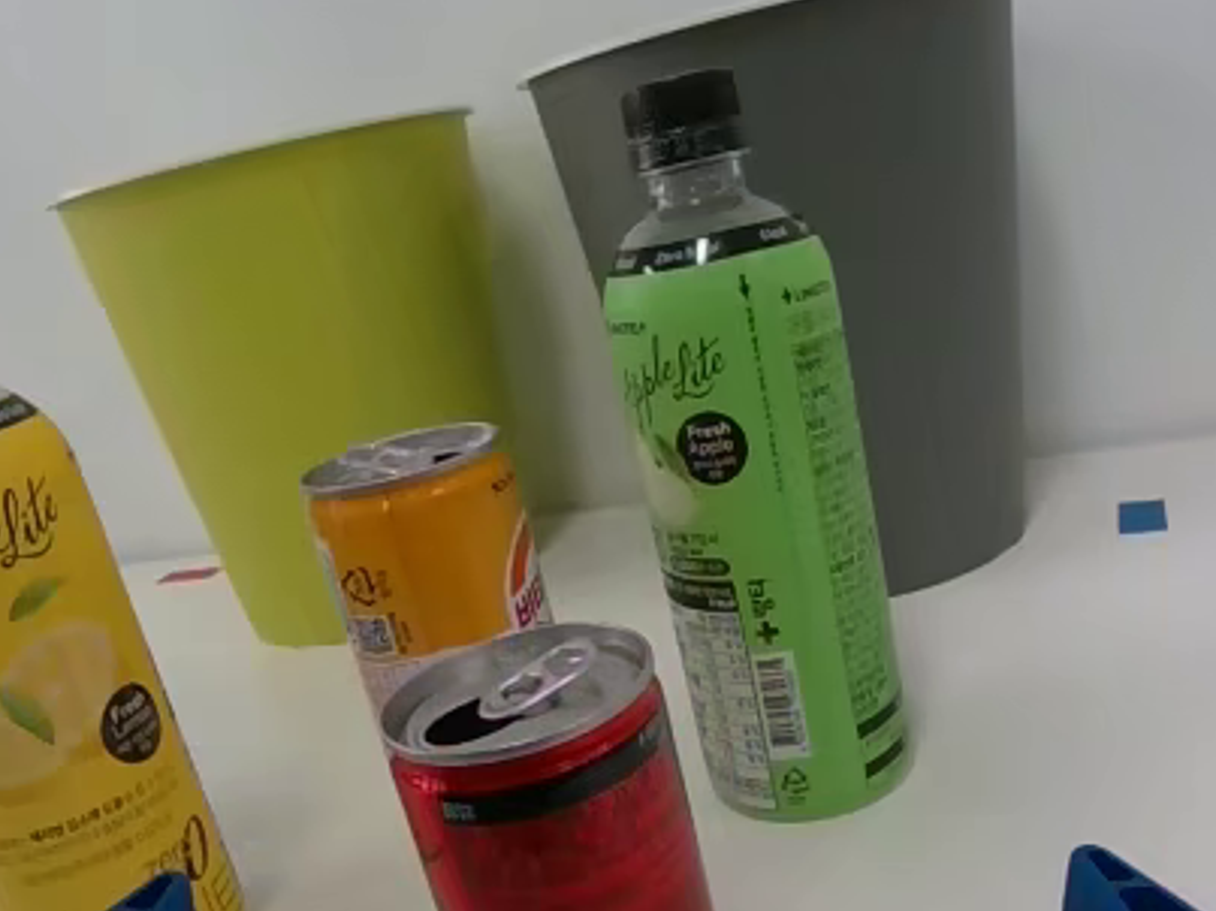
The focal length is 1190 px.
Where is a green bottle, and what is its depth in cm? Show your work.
Location: (755, 505)
Endpoints: (679, 74), (814, 819)
Size in pixels = √((814 - 679)² + (819 - 74)²) = 757 px
Real size ≈ 20.7 cm
Depth = focal length · real size / size in pixels = 1190 · 20.7 / 757 = 32.5 cm
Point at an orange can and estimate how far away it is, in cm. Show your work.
Location: (436, 550)
Endpoints: (333, 588), (527, 521)
Size in pixels = √((527 - 333)² + (588 - 521)²) = 205 px
Real size ≈ 5.1 cm
Depth = focal length · real size / size in pixels = 1190 · 5.1 / 205 = 29.6 cm
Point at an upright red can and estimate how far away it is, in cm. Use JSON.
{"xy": [571, 909], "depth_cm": 20.8}
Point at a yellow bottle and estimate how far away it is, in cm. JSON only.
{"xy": [37, 683], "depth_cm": 29.5}
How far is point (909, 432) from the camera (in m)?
0.46
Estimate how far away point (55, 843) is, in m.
0.30
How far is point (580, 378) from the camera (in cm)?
66.8
